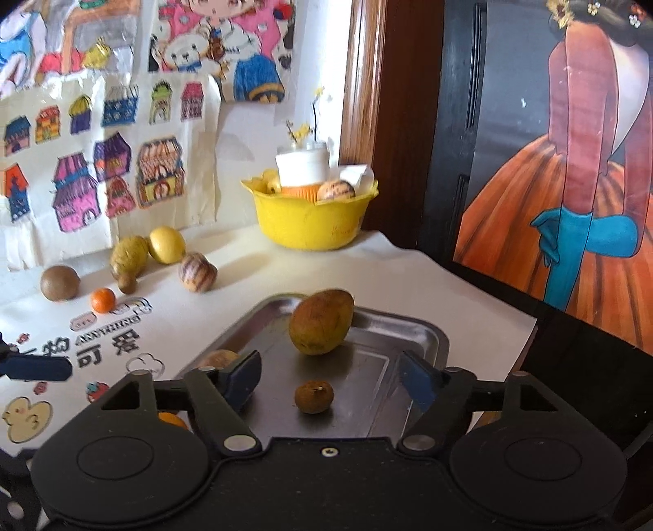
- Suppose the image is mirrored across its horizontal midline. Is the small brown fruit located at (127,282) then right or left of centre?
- Left.
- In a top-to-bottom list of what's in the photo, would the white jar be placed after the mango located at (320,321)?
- No.
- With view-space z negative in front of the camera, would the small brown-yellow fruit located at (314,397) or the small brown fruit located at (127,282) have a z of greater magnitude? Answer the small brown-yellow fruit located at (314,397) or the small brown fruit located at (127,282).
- The small brown fruit.
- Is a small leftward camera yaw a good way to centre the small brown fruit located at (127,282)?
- Yes.
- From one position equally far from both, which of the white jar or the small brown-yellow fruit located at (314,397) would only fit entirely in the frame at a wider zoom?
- The white jar.
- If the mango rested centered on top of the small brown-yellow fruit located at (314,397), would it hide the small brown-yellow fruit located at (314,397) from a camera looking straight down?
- Yes.
